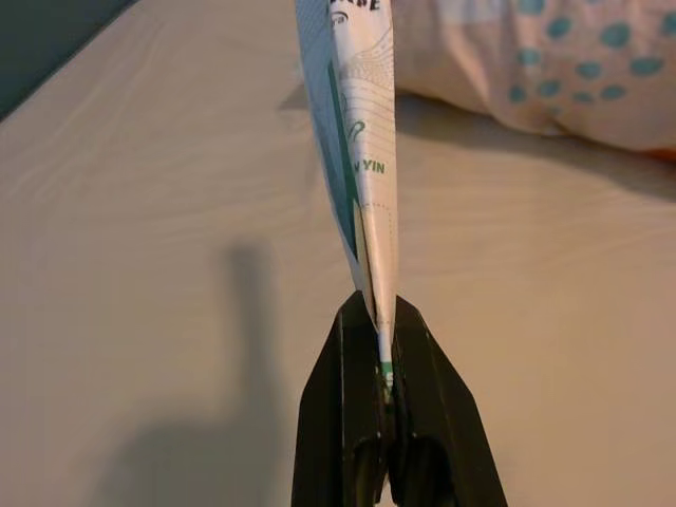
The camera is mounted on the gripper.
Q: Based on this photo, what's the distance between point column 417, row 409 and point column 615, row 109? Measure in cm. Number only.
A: 30.2
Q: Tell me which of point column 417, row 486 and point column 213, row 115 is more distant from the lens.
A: point column 213, row 115
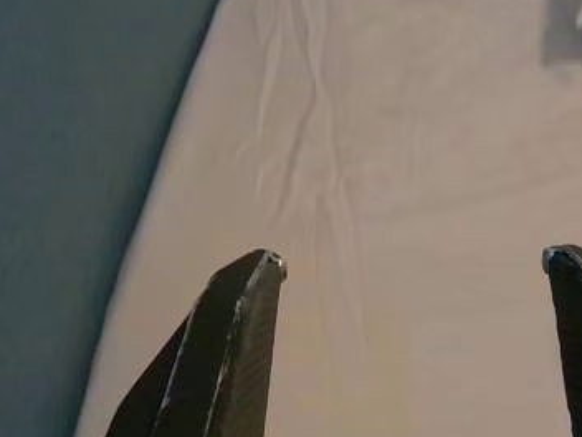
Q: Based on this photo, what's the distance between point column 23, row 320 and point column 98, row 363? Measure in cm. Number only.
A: 5.8
